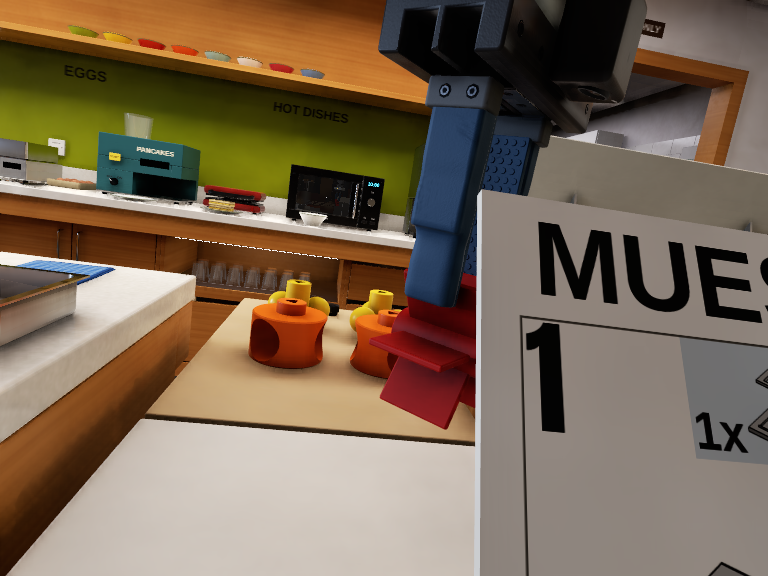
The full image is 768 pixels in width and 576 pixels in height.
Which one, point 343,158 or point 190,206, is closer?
point 190,206

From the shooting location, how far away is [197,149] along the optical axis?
109.11 inches

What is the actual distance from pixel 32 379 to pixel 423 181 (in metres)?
0.340

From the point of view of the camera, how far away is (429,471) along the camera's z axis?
48.3 cm

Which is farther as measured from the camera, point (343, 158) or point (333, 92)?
point (343, 158)

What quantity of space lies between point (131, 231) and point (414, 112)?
5.569ft

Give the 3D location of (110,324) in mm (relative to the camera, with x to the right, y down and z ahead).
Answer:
(-276, 37, 478)

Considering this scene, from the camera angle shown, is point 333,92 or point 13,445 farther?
point 333,92

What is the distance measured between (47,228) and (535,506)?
8.787 ft

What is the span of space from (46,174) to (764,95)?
4341mm

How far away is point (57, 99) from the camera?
2645 millimetres

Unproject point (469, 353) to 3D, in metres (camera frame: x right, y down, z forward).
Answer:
(0.036, 0.027, 0.198)

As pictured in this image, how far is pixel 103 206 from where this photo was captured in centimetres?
215.0

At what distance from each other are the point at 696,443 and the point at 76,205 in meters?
2.545

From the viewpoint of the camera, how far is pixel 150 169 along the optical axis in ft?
7.784

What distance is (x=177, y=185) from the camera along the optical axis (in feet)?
8.739

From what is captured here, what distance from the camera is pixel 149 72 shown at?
266.8cm

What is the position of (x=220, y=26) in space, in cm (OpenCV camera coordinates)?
(-91.8, -146.8, 266.3)

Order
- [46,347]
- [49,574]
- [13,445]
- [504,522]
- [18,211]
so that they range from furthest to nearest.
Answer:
1. [18,211]
2. [46,347]
3. [13,445]
4. [49,574]
5. [504,522]

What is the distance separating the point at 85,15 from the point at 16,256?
2587 millimetres

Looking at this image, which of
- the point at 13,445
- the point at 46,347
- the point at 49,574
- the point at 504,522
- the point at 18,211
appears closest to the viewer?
the point at 504,522

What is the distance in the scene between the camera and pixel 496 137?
21.7 centimetres

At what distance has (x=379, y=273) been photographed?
242.4 cm
